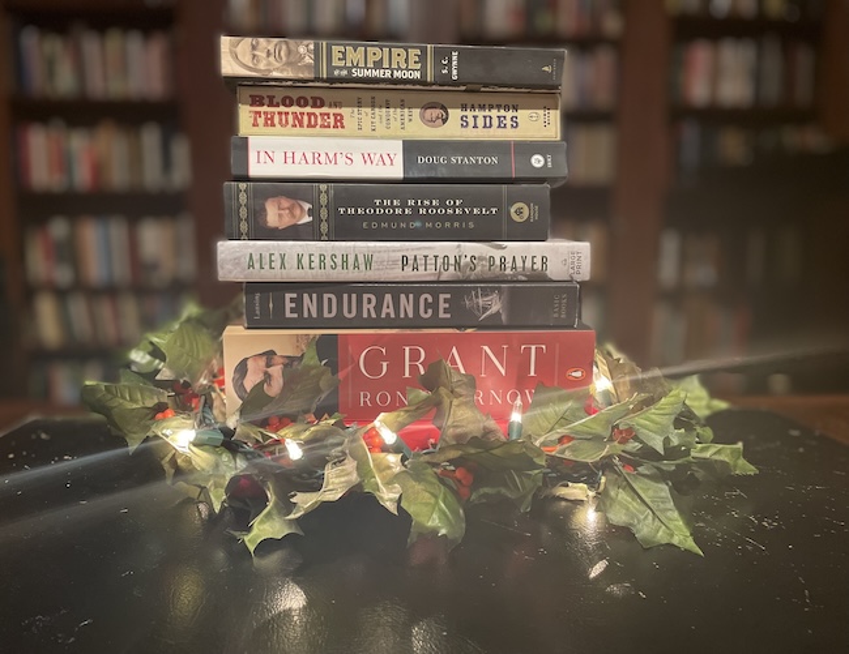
Operator: What is the depth value of the hardcover book at (402, 260)? Reply in plain English.
Robot: In camera coordinates, the hardcover book at (402, 260) has a depth of 0.688 m.
Operator: Is the stack of books less than 0.89 m out from the lens? Return a boolean.
Robot: true
Operator: Depth estimate for pixel (323, 227), please. Reply in plain English.
Robot: Looking through the camera, pixel (323, 227) is about 0.690 m away.
Operator: Could you estimate how far the black book spine at (388, 63) is from the camera? Reply in plain English.
Robot: The black book spine at (388, 63) lies at roughly 0.683 m from the camera.
Operator: How far back from the lens is the holly garland? Reply in plain English.
Robot: The camera sees the holly garland at a depth of 0.595 m.
